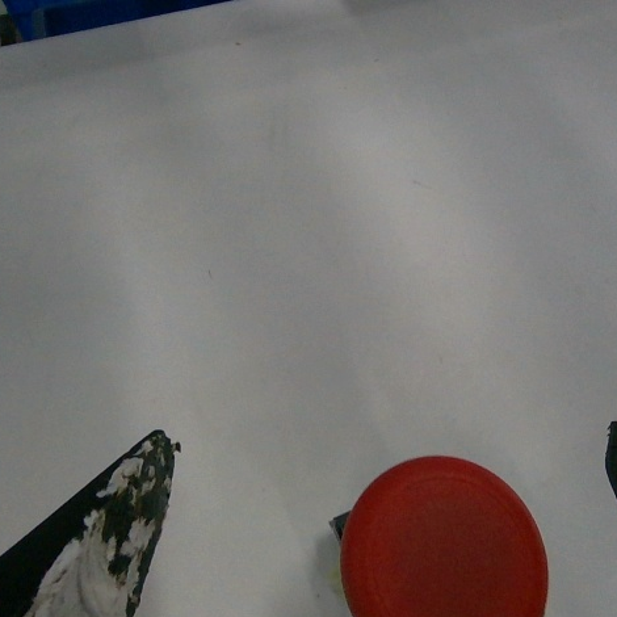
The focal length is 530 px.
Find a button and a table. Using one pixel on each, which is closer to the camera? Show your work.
Button: pixel (443, 546), depth ≈ 9.3 cm
Table: pixel (338, 236), depth ≈ 21.0 cm
Compare the depths: 9.3 < 21.0
Closer: button
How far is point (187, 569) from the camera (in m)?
0.154
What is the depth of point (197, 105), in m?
0.238
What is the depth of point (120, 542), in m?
0.080
